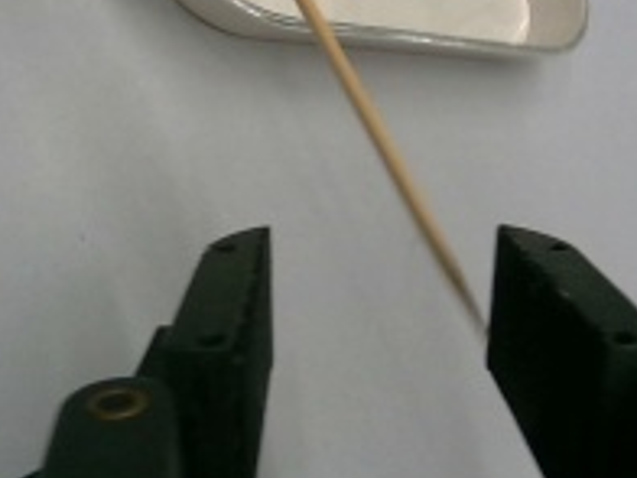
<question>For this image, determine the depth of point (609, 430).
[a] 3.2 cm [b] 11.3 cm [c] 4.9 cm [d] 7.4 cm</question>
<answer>d</answer>
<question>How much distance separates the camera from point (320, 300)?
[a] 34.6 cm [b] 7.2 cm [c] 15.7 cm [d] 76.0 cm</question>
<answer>c</answer>
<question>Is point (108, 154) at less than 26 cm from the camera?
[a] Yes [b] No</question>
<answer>a</answer>
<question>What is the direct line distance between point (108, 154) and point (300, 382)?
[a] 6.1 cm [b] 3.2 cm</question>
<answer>a</answer>
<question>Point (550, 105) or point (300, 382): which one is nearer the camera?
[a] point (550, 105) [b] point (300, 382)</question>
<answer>b</answer>
